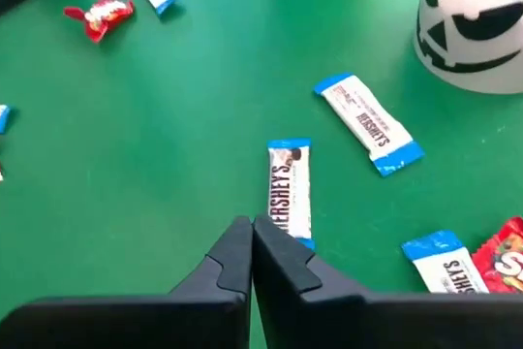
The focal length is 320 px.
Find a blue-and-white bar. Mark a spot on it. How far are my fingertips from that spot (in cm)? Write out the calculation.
Where the fingertips would meet: pixel (255, 228), depth ≈ 10.9 cm
Blue-and-white bar: pixel (290, 189), depth ≈ 23.1 cm
Ahead = object depth - fingertip depth = 23.1 - 10.9 = 12.2 cm
Right of the fingertips ≈ 3.7 cm
Down from the fingertips ≈ -0.7 cm
Straight-line distance = sqrt(ahead^2 + right^2 + down^2) = sqrt(12.2^2 + 3.7^2 + (-0.7)^2) = 12.8 cm
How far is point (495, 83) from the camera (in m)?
0.225
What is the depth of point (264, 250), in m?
0.080
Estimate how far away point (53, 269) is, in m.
0.257
